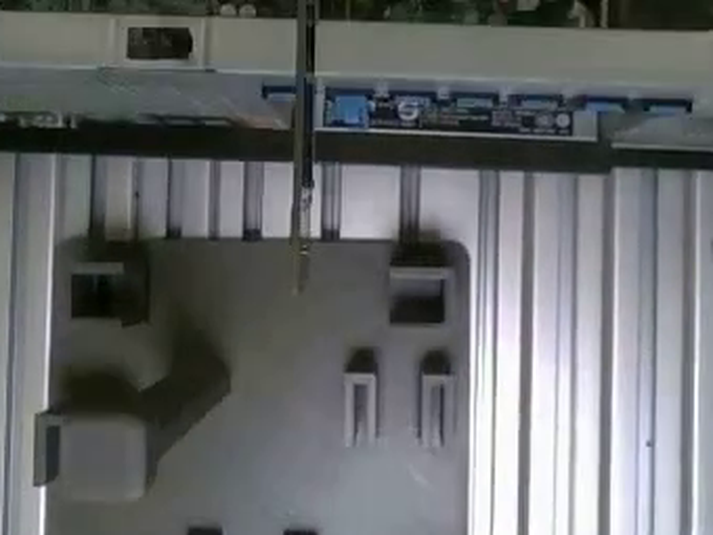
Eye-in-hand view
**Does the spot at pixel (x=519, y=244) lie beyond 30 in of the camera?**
No.

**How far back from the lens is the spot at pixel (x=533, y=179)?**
16.0 in.

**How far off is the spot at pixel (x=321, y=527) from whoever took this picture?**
16.4 in.

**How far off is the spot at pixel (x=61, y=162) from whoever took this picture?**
16.6 in.

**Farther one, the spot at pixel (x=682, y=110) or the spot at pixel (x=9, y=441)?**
The spot at pixel (x=9, y=441).

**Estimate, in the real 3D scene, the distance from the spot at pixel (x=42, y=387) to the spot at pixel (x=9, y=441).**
1.3 in.

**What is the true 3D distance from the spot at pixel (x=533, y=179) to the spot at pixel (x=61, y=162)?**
9.4 in.

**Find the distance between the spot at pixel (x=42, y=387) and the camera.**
16.9 in.

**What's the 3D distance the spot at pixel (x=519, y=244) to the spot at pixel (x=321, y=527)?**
6.6 in.

